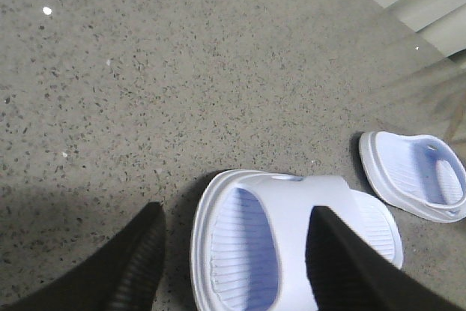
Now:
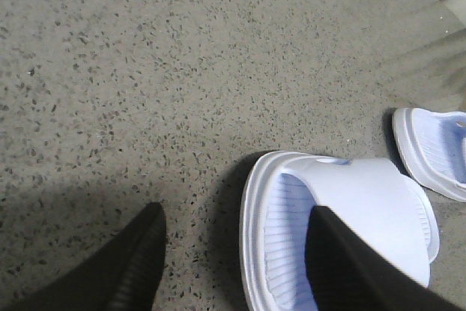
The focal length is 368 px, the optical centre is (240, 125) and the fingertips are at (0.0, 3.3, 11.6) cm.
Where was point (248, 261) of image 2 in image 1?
[195, 264]
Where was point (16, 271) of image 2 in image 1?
out of view
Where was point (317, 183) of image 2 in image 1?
[268, 197]
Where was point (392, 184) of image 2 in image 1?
[341, 199]
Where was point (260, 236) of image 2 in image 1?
[207, 243]
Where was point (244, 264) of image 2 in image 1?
[192, 268]
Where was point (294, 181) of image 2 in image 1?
[250, 196]
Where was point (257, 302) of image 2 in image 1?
[203, 302]
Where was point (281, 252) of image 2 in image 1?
[233, 260]
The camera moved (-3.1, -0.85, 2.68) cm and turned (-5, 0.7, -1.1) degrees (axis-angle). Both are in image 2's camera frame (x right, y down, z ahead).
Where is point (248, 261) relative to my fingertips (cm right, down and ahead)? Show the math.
Same point in image 1: (195, 264)
Lens distortion: small
Corrected for the turn = (195, 264) rotated by (5, -0.7, 1.1) degrees = (189, 228)
Parallax in x = 189 − 248 = -59 px
Pixels from centre = 189 − 240 = -51 px
Depth = (focal length × move right − pixels from centre × move ahead) / parallax = (368 × (-3.1) − (-51) × 2.68) / (-59) = (-1140.8 − (-136.68)) / (-59) = -1004.12 / (-59) = 17.0 cm
Right of the camera = (x − centre x) × depth / focal length = (248 − 240) × 17.0 / 368 = 0.4 cm
Down from the camera = (y − centre y) × depth / focal length = (261 − 125) × 17.0 / 368 = 6.3 cm
Offset = (right, down, depth) − fingertips = (0.4, 6.3, 17.0) − (0.0, 3.3, 11.6) = (0.4, 3.0, 5.4) cm
Between the fingers? no
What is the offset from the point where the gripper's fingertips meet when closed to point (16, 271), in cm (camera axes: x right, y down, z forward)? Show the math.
Same point in image 1: out of view, so can't triangulate
Depth by eye ≈ 13.5 cm
Right of the camera = (x − centre x) × depth / focal length = (16 − 240) × 13.5 / 368 = -8.2 cm
Down from the camera = (y − centre y) × depth / focal length = (271 − 125) × 13.5 / 368 = 5.4 cm
Offset = (right, down, depth) − fingertips = (-8.2, 5.4, 13.5) − (0.0, 3.3, 11.6) = (-8.2, 2.1, 1.9) cm
Between the fingers? no
